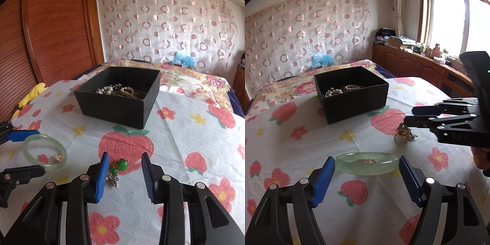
Operator: What's the z-distance of the floral cover at [191, 78] from the camera? Tell me briefly.
Robot: I'd say 92.0 cm.
Operator: For this image, determine the depth of the yellow cushion at [29, 96]. Tell me briefly.
Robot: The camera is 49.7 cm from the yellow cushion at [29, 96].
Operator: distance from the floral cover at [191, 78] to the yellow cushion at [29, 96]? Tell me briefly.
Robot: Roughly 129.8 cm.
Operator: Please tell me whether pixel [83, 123] or the strawberry-print cloth at [182, 132] is farther from the camera. Tell me briefly.
Robot: Pixel [83, 123] is farther.
Operator: From this vantage point, how far off is pixel [194, 86]? Tell me briefly.
Robot: Looks like 82.1 cm.
